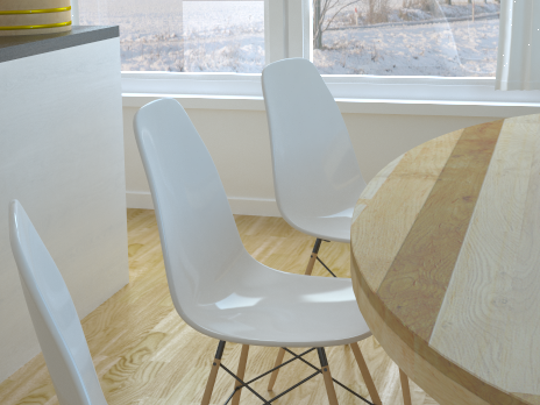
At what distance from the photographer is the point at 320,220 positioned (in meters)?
2.87

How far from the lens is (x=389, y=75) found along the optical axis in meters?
4.51

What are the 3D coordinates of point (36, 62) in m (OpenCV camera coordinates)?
(-0.70, -0.42, 3.05)

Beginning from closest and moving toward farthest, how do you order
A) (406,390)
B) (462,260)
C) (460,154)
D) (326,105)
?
(462,260), (460,154), (406,390), (326,105)

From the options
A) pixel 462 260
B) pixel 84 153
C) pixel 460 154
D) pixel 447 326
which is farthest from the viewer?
pixel 84 153

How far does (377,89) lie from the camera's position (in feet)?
14.8

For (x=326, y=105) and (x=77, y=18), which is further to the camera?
(x=77, y=18)

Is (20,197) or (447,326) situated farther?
(20,197)

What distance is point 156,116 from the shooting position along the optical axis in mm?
2155

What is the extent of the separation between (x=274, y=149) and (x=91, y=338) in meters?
0.98

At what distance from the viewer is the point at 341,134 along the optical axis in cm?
304

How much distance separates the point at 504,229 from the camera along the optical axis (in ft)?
5.91

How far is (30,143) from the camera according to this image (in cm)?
305

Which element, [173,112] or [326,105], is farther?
[326,105]

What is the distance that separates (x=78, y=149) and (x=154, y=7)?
61.4 inches

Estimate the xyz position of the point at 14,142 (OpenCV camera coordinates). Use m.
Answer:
(-0.74, -0.17, 2.95)

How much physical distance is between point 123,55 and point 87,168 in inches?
59.7

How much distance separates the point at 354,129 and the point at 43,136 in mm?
1760

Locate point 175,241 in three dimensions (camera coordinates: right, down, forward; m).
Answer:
(-0.20, 0.08, 2.12)

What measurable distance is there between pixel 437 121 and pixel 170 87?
125 centimetres

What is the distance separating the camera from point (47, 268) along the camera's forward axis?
4.70 feet

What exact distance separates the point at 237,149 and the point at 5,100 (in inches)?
74.9

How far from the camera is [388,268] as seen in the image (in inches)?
63.1
